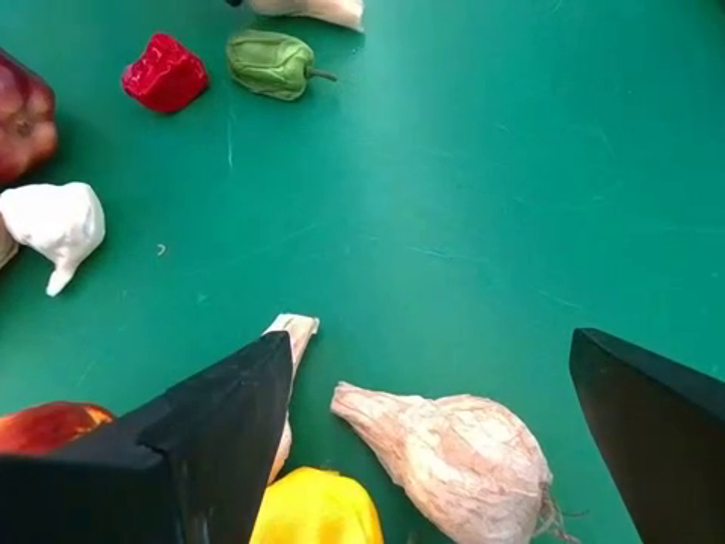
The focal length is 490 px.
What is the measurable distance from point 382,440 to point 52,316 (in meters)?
0.14

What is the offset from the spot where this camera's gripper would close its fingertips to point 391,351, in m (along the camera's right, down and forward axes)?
(-0.003, 0.011, 0.075)

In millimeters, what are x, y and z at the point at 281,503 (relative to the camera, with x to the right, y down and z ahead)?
(-21, 61, 130)

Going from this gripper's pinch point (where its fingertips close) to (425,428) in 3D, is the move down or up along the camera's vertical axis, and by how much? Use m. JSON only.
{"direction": "down", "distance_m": 0.027}

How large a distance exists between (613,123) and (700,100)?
44 mm

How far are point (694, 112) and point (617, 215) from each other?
7.0cm

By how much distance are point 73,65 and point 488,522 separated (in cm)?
27.0

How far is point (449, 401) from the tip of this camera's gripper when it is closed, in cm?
4.5

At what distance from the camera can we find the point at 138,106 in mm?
234

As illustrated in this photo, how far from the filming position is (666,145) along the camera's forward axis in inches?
8.33

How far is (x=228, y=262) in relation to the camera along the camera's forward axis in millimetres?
201

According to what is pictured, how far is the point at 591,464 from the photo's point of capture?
0.541ft

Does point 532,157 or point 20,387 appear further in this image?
point 532,157

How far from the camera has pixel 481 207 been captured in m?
0.20

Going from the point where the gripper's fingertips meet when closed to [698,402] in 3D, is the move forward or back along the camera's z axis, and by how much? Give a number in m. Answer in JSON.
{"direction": "back", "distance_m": 0.040}

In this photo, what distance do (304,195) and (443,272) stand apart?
0.07 meters

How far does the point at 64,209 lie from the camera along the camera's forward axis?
185 millimetres

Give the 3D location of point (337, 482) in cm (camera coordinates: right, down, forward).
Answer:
(-0.7, 5.9, 13.7)

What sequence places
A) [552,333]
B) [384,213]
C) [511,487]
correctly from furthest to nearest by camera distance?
[384,213] → [552,333] → [511,487]

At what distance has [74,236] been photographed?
188 mm

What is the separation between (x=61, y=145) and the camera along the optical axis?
0.23m

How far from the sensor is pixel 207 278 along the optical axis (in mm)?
199

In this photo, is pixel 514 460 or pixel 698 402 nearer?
pixel 698 402

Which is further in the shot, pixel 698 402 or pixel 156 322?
pixel 156 322

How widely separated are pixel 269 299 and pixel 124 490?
14.5 centimetres

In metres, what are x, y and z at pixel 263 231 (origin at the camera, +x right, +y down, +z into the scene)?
(-0.041, -0.017, 0.206)

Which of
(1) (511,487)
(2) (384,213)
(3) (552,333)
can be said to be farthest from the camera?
(2) (384,213)
